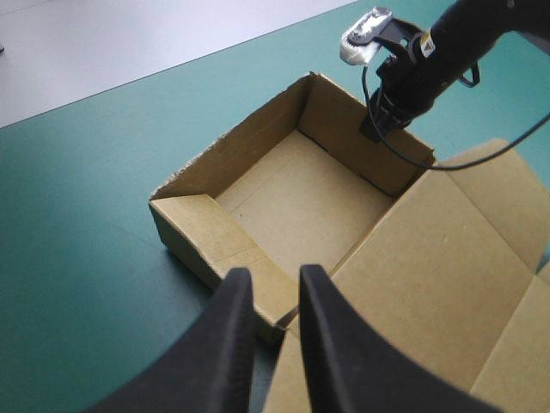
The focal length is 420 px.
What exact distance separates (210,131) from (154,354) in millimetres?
324

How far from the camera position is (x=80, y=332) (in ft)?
1.560

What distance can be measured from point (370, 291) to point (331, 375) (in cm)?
37.0

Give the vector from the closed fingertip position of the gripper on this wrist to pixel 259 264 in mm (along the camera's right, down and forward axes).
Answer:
(-15, 59, 367)

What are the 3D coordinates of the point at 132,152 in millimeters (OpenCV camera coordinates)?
(-201, -47, 619)

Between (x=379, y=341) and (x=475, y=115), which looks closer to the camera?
(x=379, y=341)

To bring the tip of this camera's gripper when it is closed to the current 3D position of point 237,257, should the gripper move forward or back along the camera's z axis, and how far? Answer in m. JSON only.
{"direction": "forward", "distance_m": 0.339}

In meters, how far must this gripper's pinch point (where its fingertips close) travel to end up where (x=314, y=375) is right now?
0.030

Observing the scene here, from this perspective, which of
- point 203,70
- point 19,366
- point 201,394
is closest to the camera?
point 201,394

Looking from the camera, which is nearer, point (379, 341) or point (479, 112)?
point (379, 341)

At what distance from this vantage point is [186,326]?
0.483m

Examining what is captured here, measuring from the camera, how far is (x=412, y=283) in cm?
44.8

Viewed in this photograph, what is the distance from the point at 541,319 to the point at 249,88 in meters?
0.521

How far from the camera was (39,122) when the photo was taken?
64.4 cm

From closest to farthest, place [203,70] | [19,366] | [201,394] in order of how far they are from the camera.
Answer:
[201,394], [19,366], [203,70]

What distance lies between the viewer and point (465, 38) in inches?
15.86

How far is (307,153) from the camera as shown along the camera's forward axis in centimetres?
62.8

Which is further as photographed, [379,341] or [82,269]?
[82,269]

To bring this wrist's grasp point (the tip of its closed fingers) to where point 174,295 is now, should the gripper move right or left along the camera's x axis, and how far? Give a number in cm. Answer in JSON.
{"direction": "left", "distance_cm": 11.6}

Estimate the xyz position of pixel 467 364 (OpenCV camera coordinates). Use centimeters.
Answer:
(21.3, 19.5, 46.7)

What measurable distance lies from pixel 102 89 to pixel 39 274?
0.317 meters

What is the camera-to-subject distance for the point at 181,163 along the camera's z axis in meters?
0.611

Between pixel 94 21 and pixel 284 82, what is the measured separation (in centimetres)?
37.5

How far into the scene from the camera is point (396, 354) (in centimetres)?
7.4

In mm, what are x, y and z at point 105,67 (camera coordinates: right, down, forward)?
(-278, -198, 718)

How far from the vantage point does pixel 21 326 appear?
476 mm
